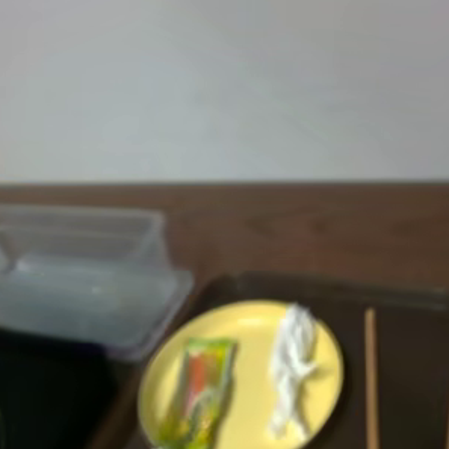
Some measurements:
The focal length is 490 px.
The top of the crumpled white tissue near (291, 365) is 37 mm above the table.
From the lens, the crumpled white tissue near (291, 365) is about 432 mm away.
